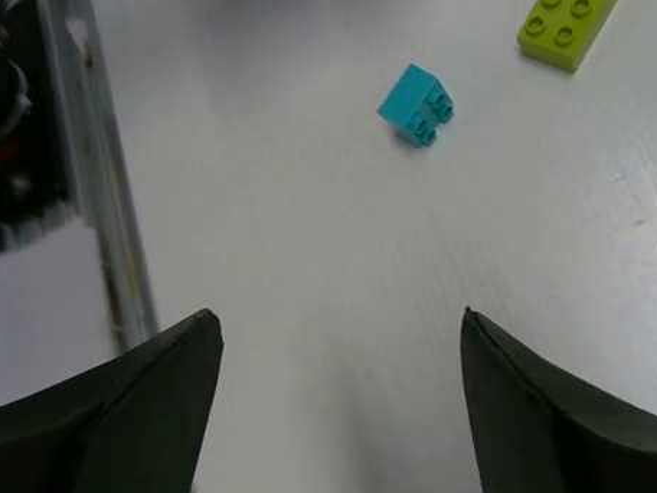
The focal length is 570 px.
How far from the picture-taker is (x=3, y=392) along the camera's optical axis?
441 millimetres

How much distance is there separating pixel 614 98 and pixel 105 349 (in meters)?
0.355

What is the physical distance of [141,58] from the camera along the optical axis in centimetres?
44.4

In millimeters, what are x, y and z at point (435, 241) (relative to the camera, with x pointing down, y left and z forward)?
(-3, -59, 307)

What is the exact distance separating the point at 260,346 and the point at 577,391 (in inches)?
10.73

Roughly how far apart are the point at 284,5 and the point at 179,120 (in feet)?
0.359

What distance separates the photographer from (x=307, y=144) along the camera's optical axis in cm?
35.8

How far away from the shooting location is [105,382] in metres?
0.096

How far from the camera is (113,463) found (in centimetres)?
8.5

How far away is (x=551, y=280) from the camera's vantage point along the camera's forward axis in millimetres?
275

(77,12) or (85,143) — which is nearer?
(85,143)

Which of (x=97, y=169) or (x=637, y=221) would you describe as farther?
(x=97, y=169)

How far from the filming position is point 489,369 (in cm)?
10.7

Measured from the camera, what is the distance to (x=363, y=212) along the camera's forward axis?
1.084 feet

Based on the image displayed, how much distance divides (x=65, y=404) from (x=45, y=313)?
0.390 meters

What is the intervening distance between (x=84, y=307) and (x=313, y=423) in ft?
0.663

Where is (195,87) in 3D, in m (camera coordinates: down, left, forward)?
(-0.114, 0.095, 0.413)

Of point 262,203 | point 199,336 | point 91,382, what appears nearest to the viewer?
point 91,382

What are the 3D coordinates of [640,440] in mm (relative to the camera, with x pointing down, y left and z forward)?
(24, -38, 65)

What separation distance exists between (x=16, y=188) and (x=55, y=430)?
0.452 m

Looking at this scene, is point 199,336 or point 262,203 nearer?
point 199,336

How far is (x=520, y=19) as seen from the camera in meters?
0.307

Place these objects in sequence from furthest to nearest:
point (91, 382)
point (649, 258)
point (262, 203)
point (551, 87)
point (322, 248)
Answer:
point (262, 203) → point (322, 248) → point (551, 87) → point (649, 258) → point (91, 382)
